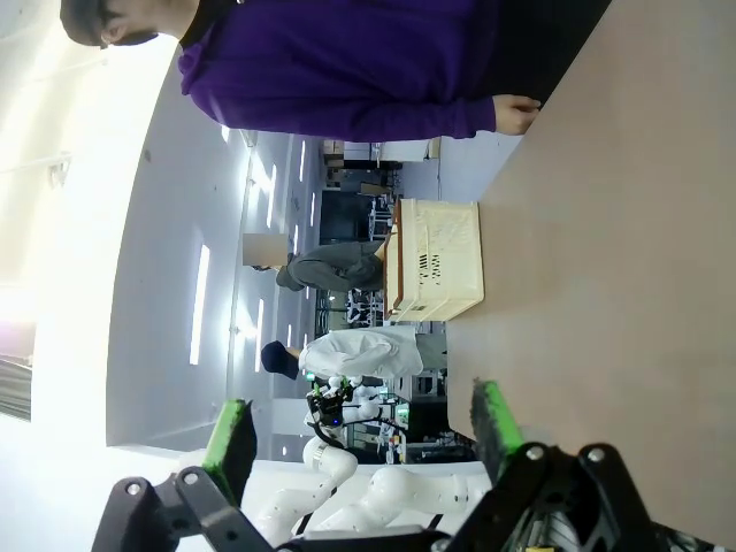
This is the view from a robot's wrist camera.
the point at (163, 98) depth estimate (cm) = 240.4
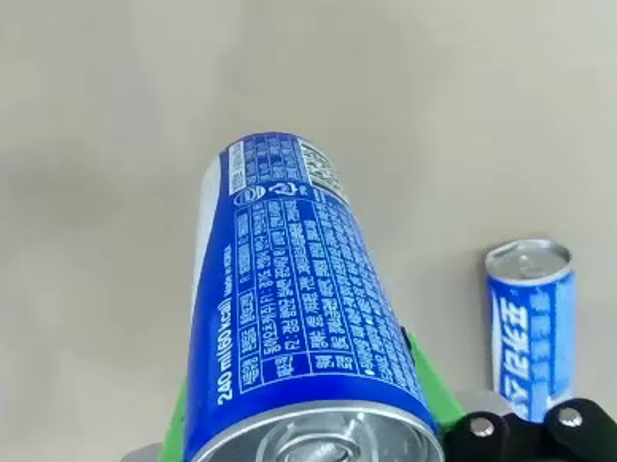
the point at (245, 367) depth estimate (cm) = 10.2
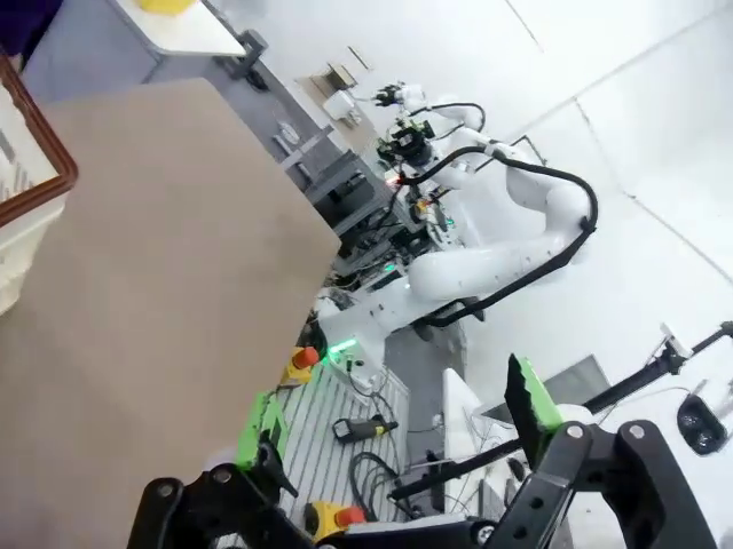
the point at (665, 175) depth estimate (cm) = 359.9
